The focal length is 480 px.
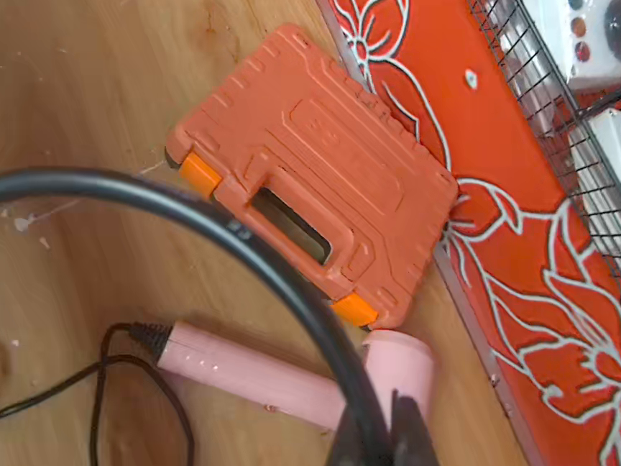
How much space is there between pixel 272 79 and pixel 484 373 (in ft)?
1.201

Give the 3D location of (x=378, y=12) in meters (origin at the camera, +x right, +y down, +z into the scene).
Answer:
(0.086, -0.261, 0.574)

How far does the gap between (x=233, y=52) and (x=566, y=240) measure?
0.398 metres

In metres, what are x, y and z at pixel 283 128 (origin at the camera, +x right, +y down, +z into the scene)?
(-0.022, -0.090, 0.434)

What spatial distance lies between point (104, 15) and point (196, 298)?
24.3 cm

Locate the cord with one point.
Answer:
(81,177)

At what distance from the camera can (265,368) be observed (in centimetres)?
43.2

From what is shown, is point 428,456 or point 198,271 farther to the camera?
point 198,271

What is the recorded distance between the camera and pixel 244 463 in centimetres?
49.4

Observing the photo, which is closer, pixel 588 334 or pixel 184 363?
pixel 184 363

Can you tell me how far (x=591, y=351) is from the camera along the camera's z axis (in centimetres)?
53.0

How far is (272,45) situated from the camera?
44.2 centimetres

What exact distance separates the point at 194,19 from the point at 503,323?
488mm

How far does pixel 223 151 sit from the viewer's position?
0.416 m

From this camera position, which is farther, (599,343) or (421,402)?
(599,343)

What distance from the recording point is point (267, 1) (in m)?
0.503

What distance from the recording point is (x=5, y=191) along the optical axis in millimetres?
106

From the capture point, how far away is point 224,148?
41.6 cm
